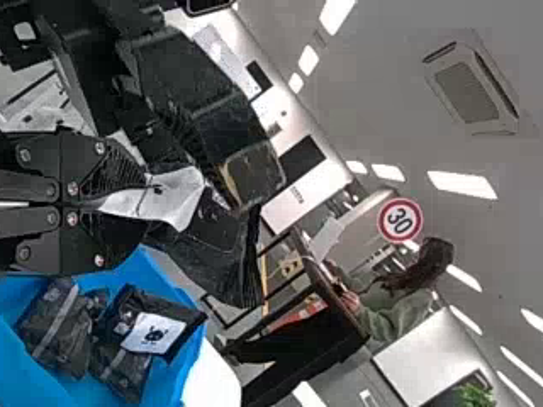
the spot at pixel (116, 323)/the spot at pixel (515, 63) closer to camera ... the spot at pixel (116, 323)
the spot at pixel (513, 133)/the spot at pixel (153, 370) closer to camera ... the spot at pixel (153, 370)
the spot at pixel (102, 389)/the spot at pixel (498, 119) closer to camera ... the spot at pixel (102, 389)
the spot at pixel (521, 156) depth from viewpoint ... 2.94m
